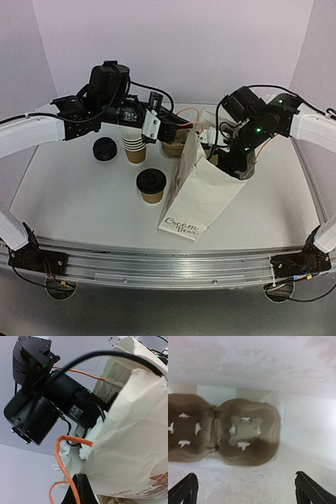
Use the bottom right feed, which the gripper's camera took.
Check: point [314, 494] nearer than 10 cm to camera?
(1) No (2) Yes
2

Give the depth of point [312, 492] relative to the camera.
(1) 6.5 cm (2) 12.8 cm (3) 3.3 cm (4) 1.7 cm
1

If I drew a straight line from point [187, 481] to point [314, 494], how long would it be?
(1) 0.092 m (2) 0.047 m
1

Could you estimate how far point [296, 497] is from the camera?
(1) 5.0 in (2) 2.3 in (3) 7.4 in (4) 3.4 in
4

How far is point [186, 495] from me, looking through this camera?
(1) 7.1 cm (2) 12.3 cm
1

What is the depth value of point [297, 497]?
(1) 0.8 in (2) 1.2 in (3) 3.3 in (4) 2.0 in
3

